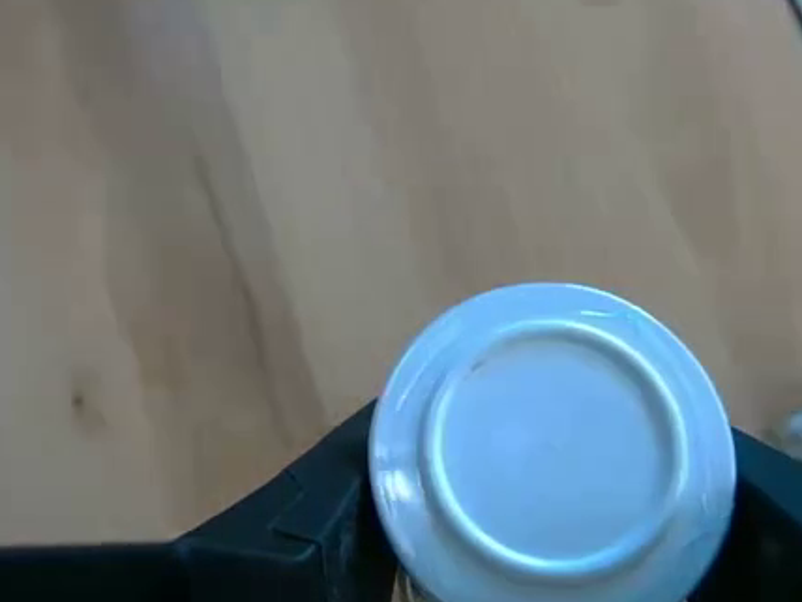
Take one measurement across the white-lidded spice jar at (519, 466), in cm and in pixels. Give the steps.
Actual size ≈ 4.5 cm
Edges: (370, 466), (735, 466)
Size in pixels = 735 - 370 = 365 px
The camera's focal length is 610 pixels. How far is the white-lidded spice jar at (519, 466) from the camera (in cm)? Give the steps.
Distance from the camera = focal length × actual size / size in pixels = 610 × 4.5 / 365 = 7.5 cm
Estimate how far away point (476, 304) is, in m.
0.081
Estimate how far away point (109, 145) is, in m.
0.233
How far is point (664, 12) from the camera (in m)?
0.209
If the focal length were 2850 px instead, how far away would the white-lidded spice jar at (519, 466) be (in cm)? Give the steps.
Distance from the camera = focal length × actual size / size in pixels = 2850 × 4.5 / 365 = 35.1 cm
